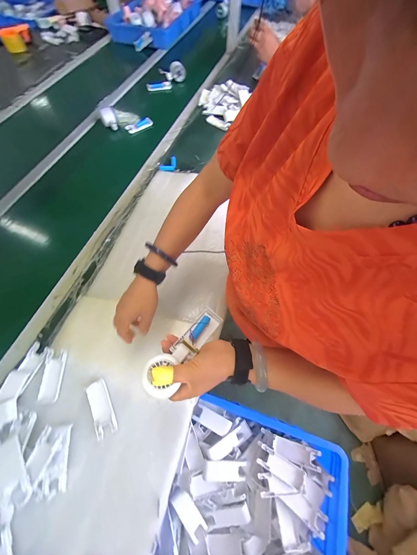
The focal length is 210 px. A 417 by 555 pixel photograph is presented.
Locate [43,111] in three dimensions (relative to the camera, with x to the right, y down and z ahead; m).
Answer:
(-0.785, -0.791, 1.002)

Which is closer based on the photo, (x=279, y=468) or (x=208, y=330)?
(x=208, y=330)

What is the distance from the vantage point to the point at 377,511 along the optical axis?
0.885 metres

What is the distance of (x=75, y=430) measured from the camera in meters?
0.423

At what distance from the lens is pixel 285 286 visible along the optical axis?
0.251 meters

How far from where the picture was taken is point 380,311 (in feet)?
0.551

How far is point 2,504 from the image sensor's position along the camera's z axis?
0.340m

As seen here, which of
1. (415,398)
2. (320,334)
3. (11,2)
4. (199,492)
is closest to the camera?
(415,398)

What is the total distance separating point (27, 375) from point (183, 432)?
356 mm

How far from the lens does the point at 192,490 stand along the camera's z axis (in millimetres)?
475

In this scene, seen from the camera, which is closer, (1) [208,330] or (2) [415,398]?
(2) [415,398]

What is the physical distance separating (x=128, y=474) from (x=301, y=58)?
25.88 inches

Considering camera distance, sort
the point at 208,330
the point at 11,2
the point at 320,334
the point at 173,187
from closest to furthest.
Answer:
the point at 320,334, the point at 208,330, the point at 173,187, the point at 11,2

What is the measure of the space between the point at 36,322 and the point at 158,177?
568mm

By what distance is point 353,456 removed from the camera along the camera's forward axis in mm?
981

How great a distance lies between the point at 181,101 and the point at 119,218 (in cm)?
89.4

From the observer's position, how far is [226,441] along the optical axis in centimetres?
50.5

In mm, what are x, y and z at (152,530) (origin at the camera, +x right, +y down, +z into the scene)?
(-98, 442, 366)

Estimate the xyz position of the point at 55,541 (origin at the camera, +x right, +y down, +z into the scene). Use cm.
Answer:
(-26.0, 45.1, 35.9)

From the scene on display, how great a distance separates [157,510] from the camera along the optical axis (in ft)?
1.243

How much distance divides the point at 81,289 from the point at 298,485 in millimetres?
689

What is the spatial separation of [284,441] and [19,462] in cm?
54.2

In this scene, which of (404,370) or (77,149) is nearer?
(404,370)
